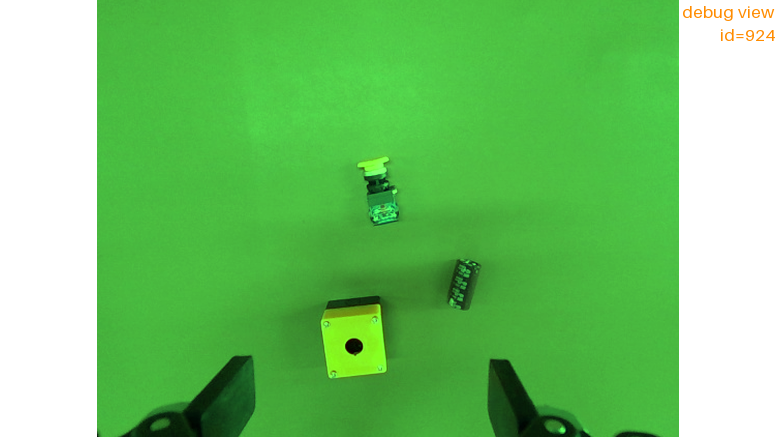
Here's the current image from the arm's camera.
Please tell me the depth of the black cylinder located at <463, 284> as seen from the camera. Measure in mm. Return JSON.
{"answer_mm": 512}

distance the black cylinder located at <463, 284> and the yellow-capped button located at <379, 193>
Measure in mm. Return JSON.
{"answer_mm": 160}

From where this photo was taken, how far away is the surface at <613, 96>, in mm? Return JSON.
{"answer_mm": 498}

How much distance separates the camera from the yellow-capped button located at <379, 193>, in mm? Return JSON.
{"answer_mm": 488}

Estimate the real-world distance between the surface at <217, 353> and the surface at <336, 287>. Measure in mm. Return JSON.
{"answer_mm": 189}

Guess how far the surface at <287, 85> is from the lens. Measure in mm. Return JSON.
{"answer_mm": 490}

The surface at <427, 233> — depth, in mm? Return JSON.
{"answer_mm": 525}

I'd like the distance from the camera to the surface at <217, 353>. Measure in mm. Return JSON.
{"answer_mm": 549}

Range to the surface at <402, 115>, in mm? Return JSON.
{"answer_mm": 498}

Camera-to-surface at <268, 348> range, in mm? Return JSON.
{"answer_mm": 550}

